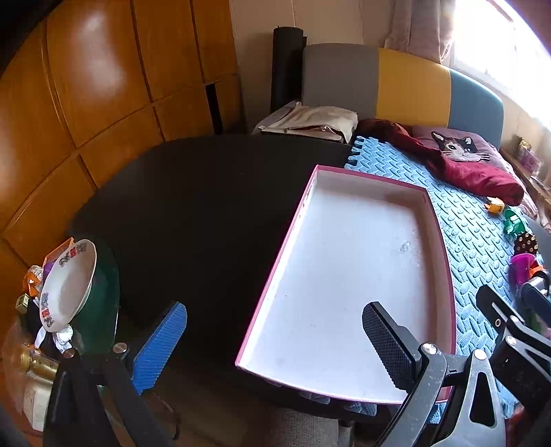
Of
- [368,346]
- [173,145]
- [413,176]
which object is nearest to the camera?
[368,346]

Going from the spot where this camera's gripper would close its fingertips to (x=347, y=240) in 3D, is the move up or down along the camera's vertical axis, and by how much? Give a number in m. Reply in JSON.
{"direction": "up", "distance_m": 0.035}

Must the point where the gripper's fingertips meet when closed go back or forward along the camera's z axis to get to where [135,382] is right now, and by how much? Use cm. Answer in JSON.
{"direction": "back", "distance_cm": 8.1}

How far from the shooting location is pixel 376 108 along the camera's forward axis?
0.764 m

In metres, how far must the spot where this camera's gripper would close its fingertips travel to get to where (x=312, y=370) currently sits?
0.089

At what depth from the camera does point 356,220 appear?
268mm

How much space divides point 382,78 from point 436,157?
64.8cm

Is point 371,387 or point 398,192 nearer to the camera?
point 371,387

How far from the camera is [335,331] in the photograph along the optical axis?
178 millimetres

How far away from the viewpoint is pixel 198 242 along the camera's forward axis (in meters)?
0.306

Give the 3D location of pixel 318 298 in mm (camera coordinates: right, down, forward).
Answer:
(45, 58, 203)

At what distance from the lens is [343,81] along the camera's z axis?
2.463 feet

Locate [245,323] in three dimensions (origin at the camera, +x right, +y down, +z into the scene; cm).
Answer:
(-3.1, 9.1, 21.9)

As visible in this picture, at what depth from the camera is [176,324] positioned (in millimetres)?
93

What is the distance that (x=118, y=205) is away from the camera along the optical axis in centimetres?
42.3

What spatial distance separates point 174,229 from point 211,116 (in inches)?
38.78

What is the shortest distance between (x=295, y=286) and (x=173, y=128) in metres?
0.956

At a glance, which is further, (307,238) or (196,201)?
(196,201)

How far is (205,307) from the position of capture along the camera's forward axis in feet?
0.776

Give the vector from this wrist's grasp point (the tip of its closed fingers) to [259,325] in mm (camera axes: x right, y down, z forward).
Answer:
(-13, 42, 51)

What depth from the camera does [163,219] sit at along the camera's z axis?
1.173 ft

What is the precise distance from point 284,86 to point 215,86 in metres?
0.396

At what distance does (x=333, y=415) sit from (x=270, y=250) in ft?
0.704

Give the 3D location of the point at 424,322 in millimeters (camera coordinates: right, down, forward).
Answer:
(158, 85, 167)

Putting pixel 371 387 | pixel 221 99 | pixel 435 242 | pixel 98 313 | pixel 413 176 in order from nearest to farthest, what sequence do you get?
pixel 371 387
pixel 435 242
pixel 98 313
pixel 413 176
pixel 221 99

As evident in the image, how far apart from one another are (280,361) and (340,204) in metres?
0.222

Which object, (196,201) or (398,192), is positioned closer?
(398,192)
